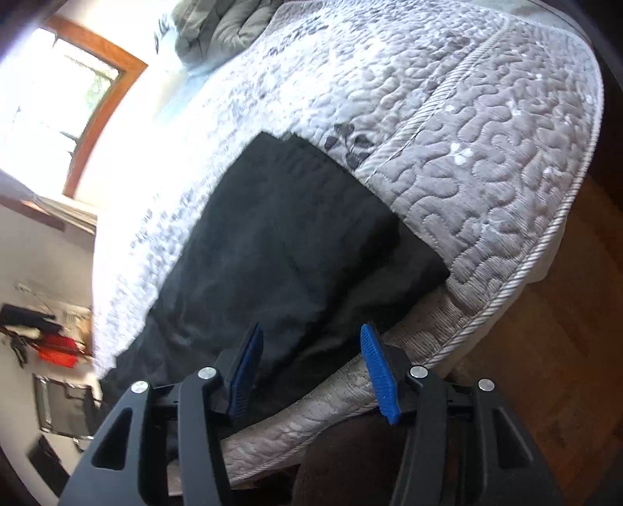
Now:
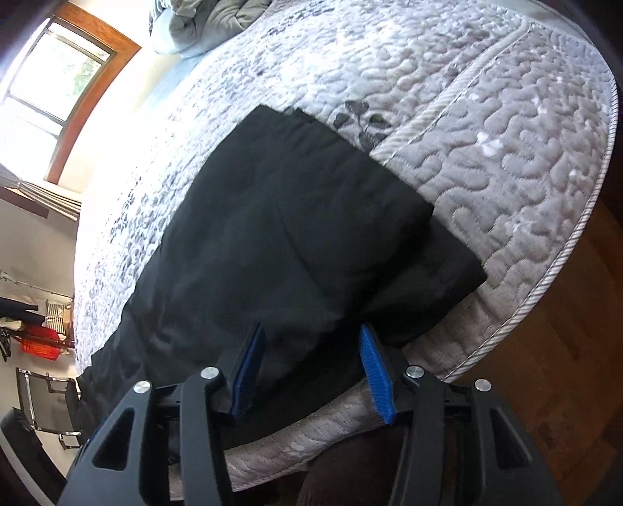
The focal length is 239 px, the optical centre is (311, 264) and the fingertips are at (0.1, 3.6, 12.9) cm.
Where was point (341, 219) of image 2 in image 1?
[322, 231]
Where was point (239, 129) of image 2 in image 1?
[245, 153]
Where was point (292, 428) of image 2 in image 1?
[291, 409]
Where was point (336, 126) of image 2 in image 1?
[327, 148]
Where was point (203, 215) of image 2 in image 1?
[217, 230]
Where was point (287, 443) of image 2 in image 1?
[287, 423]
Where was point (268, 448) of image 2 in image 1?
[271, 429]
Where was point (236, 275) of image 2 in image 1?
[244, 279]
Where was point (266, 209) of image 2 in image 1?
[267, 224]
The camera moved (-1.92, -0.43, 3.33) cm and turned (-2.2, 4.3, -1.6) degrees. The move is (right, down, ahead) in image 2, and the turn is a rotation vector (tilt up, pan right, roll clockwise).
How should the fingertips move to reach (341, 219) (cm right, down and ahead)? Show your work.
In image 1: (322, 231)
Lens distortion: small
With the camera's turn undone = (322, 231) rotated by (2.2, -4.3, 1.6) degrees = (305, 222)
Parallax in x = 305 - 341 = -36 px
Pixels from centre = 305 - 311 = -6 px
Depth = (focal length × move right - pixels from centre × move ahead) / parallax = (239 × (-1.92) - (-6) × 3.33) / (-36) = (-458.88 - (-19.98)) / (-36) = -438.9 / (-36) = 12.2 cm
Right of the camera = (x - centre x) × depth / focal length = (341 - 311) × 12.2 / 239 = 1.5 cm
Down from the camera = (y - centre y) × depth / focal length = (219 - 264) × 12.2 / 239 = -2.3 cm
From the fingertips = (right, down, depth) - fingertips = (1.5, -2.3, 12.2) - (0.1, 3.6, 12.9) = (1.4, -5.9, -0.7) cm
Between the fingers? no
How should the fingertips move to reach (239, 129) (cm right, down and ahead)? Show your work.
In image 1: (245, 153)
Lens distortion: too large to triangulate
Depth by eye ≈ 20.4 cm
Right of the camera ≈ -7.2 cm
Down from the camera ≈ -13.6 cm
From the fingertips = (right, down, depth) - fingertips = (-7.2, -13.6, 20.4) - (0.1, 3.6, 12.9) = (-7.3, -17.2, 7.5) cm
Between the fingers? no
